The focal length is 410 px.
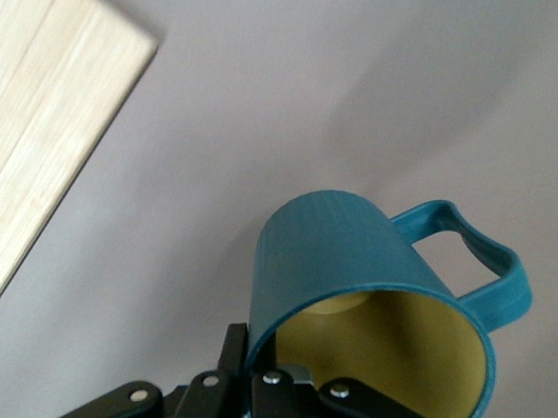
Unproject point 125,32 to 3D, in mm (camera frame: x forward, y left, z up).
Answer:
(254, 97, 112)

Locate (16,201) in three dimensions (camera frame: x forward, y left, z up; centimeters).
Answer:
(29.3, 19.0, 0.5)

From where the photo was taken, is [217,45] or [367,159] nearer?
[217,45]

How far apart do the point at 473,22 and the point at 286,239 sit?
221 millimetres

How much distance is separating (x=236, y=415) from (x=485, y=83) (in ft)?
0.912

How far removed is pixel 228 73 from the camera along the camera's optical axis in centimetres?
28.2

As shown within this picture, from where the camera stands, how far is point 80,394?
0.390 m

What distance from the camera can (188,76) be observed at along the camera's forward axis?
0.926 ft

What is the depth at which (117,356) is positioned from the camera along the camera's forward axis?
1.226 feet

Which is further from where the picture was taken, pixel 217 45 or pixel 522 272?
pixel 217 45

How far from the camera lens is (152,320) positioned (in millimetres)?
359

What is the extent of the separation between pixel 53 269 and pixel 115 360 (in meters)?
0.105

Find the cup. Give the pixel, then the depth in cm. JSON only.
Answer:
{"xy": [372, 304], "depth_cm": 22.1}

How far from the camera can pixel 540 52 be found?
0.283m

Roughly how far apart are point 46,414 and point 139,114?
31.2 centimetres

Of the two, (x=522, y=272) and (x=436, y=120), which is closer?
(x=522, y=272)

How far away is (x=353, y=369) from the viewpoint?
19.1 cm

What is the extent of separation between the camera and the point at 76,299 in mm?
346
